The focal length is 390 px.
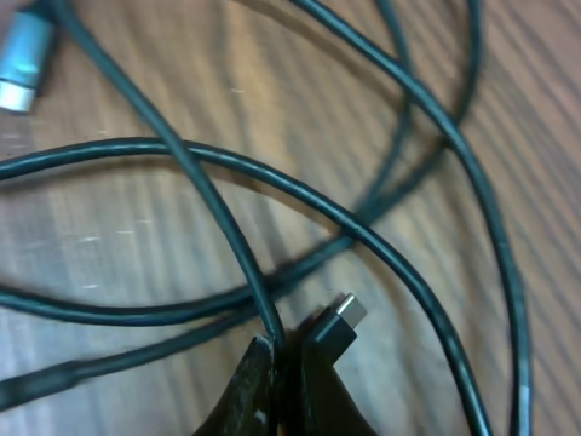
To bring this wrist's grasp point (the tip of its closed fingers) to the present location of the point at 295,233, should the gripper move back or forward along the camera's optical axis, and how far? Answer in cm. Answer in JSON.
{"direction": "forward", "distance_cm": 2.0}

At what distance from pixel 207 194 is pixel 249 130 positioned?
0.03 meters

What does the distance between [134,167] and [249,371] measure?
70 mm

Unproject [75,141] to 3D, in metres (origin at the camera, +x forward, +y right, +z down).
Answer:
(0.114, -0.062, -0.022)

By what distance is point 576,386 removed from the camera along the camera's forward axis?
0.11 metres

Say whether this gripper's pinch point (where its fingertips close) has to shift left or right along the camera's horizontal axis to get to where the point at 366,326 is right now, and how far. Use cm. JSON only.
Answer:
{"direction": "right", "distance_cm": 2.0}

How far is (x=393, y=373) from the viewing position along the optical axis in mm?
108

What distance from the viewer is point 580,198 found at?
127 millimetres

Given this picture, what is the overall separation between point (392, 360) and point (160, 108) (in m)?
0.10

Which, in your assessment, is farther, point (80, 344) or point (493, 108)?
point (493, 108)

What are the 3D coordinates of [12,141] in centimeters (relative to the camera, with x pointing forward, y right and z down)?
(11.2, -7.9, -2.2)

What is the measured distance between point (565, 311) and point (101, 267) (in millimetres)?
137

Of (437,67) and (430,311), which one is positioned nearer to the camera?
(430,311)

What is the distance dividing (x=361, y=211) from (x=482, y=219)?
3.9cm

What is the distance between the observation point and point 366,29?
0.437 ft

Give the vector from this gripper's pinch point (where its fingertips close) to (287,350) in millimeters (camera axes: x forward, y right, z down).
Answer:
(2, -2, -2)

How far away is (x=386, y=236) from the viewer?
11.7 centimetres

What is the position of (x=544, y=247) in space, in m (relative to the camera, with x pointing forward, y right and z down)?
(0.121, 0.080, 0.009)

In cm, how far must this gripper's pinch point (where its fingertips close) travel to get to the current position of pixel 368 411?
2.8

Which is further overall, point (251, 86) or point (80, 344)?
point (251, 86)

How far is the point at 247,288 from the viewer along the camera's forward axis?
108 millimetres

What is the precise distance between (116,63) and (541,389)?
0.523 ft

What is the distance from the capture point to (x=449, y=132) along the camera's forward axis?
0.387 feet

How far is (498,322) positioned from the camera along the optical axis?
114 millimetres

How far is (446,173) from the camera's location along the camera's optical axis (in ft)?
0.41
